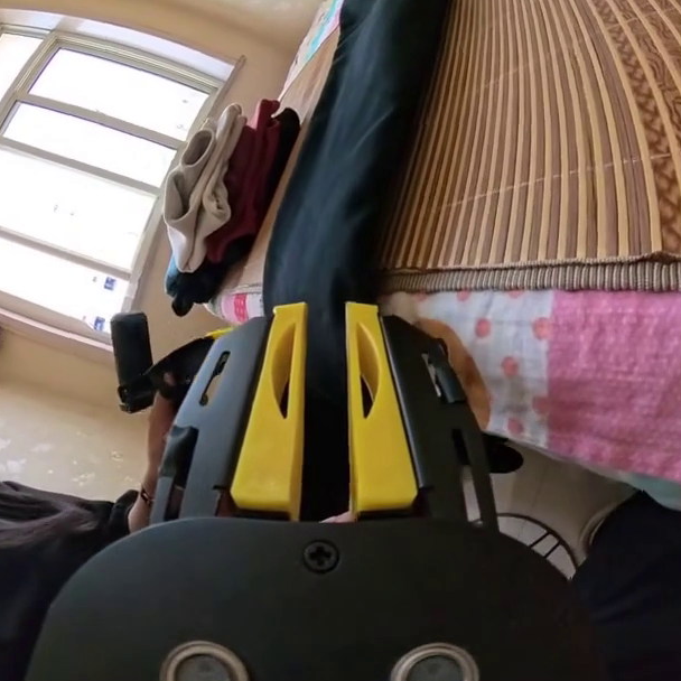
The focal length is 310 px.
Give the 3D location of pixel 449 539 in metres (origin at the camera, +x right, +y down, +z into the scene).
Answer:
(0.020, 0.036, 0.049)

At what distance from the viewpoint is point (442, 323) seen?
13.1 cm

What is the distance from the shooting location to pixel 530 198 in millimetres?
100

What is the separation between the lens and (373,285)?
17.6cm

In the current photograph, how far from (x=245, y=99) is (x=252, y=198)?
4.317 ft

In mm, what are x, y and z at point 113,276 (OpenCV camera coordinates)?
(-1111, -299, 1267)

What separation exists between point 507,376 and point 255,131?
0.552 meters

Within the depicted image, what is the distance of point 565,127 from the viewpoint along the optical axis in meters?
0.088

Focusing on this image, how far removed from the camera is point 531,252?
0.096 metres

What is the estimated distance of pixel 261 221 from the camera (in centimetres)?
48.4

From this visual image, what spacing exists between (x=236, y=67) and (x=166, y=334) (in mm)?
1431

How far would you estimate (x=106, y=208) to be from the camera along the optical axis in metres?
1.214

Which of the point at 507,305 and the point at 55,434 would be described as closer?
the point at 507,305

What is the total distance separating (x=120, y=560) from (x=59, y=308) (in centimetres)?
176.1

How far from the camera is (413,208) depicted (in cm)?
16.0

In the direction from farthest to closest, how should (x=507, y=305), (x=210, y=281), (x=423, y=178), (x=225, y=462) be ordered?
(x=210, y=281), (x=423, y=178), (x=507, y=305), (x=225, y=462)

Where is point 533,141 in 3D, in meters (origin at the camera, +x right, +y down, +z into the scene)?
(0.083, -0.080, 0.101)

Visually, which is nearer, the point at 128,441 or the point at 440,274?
the point at 440,274

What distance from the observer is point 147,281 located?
4.209ft

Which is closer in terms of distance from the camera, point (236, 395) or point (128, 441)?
point (236, 395)

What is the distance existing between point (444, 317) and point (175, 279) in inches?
27.26

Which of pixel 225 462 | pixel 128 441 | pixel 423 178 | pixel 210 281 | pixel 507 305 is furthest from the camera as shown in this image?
pixel 128 441

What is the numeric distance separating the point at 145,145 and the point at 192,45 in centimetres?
61.8
